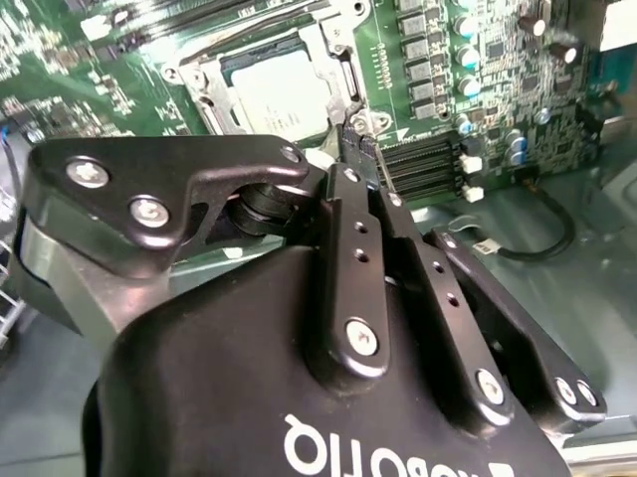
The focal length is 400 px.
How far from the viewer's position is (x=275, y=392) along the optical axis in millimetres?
61

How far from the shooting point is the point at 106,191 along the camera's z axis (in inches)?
2.84

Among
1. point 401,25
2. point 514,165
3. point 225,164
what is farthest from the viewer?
point 514,165

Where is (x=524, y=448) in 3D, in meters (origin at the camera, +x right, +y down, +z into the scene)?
(0.041, 0.042, 0.076)

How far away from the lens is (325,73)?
7.33 inches

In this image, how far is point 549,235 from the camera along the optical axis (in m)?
0.203

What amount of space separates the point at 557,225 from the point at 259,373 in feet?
0.653

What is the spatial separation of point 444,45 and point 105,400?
19.4 centimetres

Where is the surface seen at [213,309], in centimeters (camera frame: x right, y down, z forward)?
(-1.8, 1.2, 6.7)

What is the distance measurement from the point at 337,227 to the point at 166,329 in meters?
0.048

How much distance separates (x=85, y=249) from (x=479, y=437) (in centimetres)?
8.0

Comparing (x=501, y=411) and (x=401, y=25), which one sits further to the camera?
(x=401, y=25)

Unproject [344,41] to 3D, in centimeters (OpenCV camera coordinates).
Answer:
(1.3, -8.9, 17.8)

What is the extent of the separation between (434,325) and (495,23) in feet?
0.525

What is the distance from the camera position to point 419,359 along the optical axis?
3.27 inches

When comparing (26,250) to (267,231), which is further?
(267,231)

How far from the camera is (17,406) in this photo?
22.5 cm

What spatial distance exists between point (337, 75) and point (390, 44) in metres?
0.028

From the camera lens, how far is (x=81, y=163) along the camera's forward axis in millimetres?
74

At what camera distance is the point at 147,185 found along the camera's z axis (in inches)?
3.10

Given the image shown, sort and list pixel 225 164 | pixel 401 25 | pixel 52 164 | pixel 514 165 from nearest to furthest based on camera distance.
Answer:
pixel 52 164
pixel 225 164
pixel 401 25
pixel 514 165

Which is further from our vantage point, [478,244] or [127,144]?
[478,244]

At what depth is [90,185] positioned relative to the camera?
0.071 m
